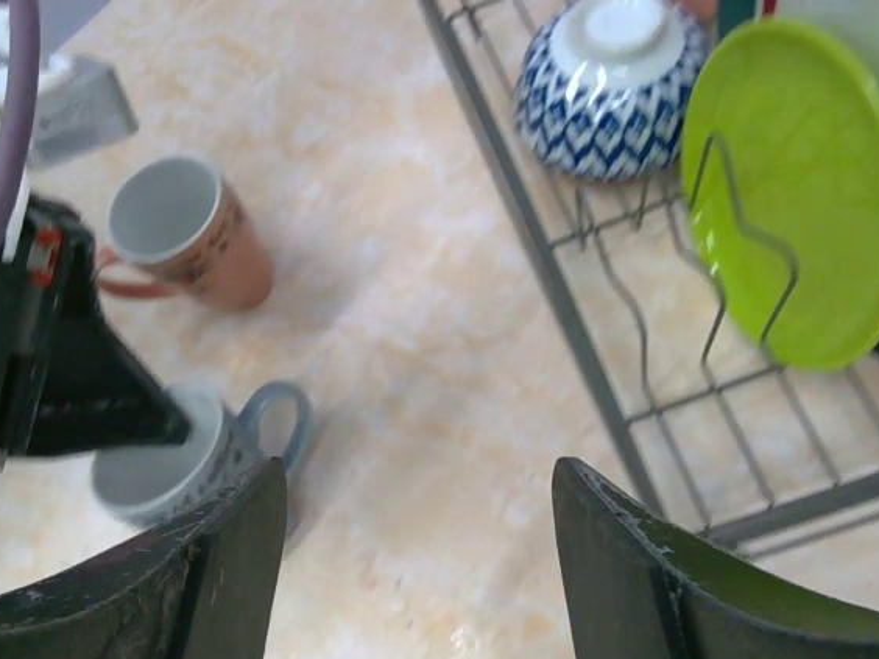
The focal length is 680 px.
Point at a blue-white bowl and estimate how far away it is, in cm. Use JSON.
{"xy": [619, 50], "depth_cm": 33.7}
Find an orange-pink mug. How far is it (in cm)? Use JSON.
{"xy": [155, 217], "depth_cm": 38.6}
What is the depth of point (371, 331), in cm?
40.4
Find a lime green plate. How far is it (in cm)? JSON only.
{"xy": [789, 105], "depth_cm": 27.0}
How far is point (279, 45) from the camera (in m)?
0.507
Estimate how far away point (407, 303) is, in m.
0.405
